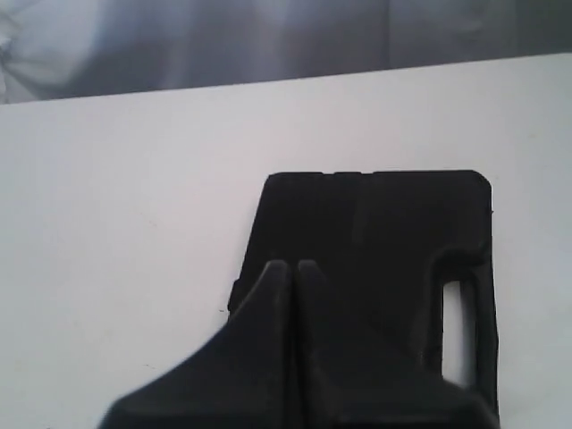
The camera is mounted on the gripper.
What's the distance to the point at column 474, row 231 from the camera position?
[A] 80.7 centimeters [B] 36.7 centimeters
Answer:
B
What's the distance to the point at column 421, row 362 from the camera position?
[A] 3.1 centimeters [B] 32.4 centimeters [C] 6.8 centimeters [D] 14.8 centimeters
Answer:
B
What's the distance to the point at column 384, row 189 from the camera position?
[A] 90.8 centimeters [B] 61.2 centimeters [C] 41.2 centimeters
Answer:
C
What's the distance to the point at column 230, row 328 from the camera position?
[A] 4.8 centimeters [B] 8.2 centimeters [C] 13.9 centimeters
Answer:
B
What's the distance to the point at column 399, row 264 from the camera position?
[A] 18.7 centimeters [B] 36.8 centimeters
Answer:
B
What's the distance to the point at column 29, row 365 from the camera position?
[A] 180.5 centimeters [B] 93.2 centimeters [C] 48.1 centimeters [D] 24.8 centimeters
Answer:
C
